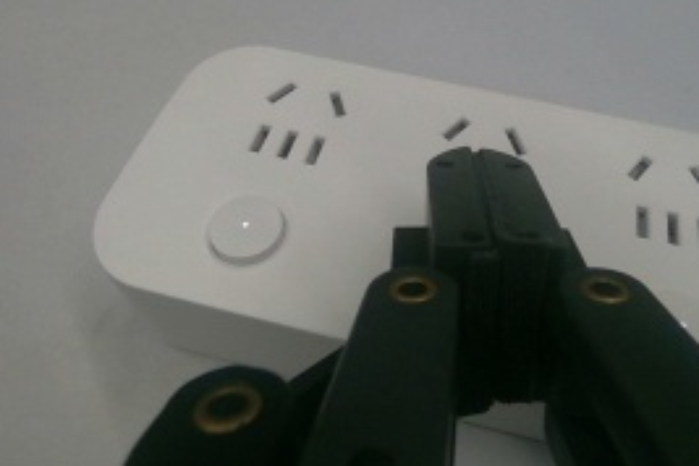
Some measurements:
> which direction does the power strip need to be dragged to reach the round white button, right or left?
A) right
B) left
B) left
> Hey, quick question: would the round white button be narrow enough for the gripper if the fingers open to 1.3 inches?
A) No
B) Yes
B) Yes
